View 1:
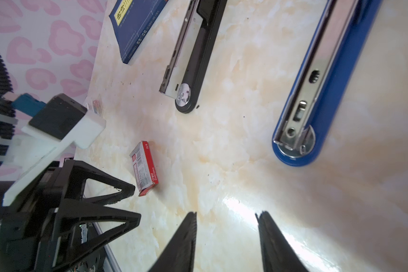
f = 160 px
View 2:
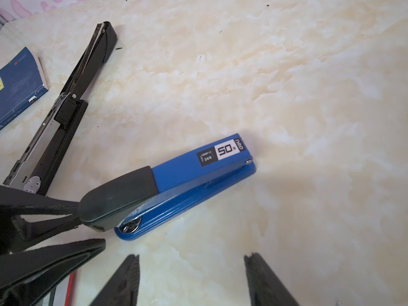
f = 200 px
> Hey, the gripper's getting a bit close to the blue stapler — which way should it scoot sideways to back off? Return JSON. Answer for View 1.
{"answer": "left"}
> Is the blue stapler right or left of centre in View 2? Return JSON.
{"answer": "left"}
